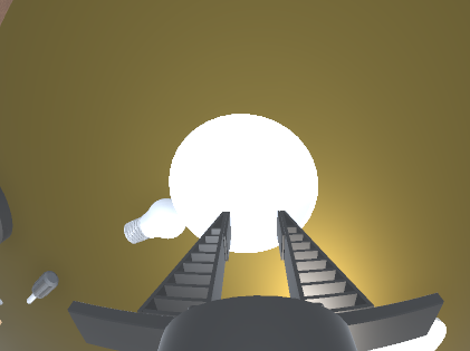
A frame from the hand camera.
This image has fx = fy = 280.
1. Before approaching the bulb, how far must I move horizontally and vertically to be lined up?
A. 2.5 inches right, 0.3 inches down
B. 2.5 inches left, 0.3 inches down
B. 2.5 inches left, 0.3 inches down
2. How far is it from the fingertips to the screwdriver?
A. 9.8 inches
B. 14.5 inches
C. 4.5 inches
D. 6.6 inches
A. 9.8 inches
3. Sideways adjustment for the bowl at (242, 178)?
0.3 inches left.
